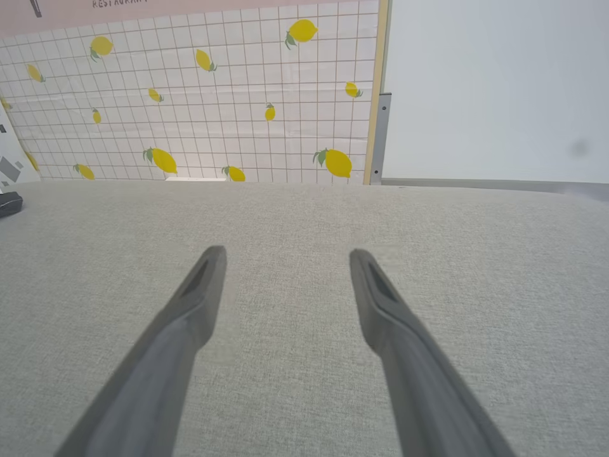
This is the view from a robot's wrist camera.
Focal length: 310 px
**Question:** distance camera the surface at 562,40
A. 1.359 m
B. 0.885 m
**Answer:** B.

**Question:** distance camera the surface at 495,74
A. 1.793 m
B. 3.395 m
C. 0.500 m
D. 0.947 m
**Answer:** D.

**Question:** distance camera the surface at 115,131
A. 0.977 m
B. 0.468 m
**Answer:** A.

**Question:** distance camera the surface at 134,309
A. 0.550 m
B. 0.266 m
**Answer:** B.

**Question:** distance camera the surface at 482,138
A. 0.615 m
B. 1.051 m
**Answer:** B.

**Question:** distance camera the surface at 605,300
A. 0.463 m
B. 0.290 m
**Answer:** B.

